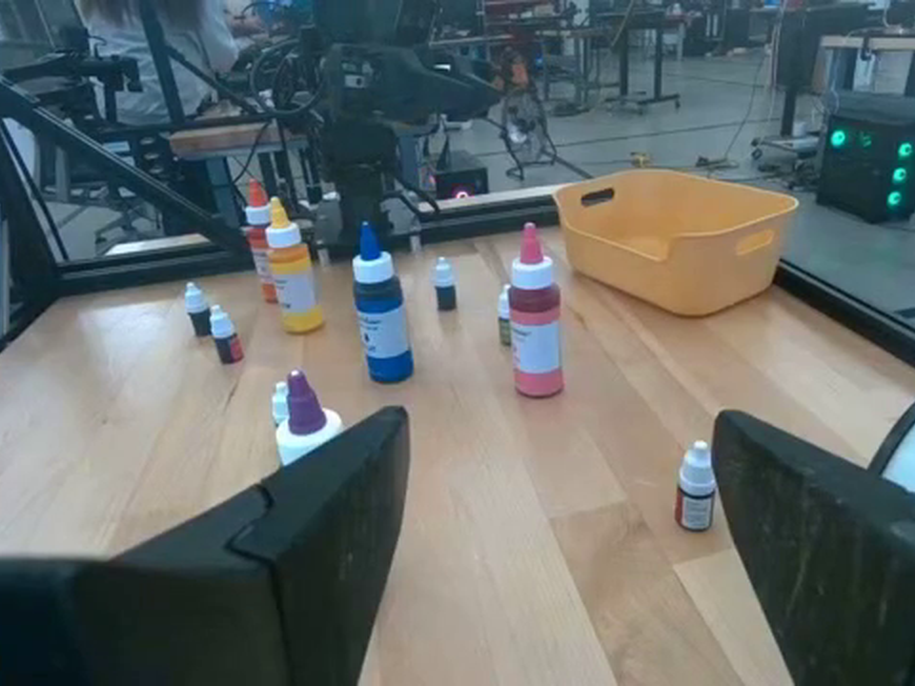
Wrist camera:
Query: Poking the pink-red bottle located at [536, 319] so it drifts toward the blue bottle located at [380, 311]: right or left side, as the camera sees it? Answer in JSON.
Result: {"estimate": "right"}
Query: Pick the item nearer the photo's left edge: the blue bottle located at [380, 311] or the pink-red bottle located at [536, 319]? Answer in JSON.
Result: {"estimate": "the blue bottle"}
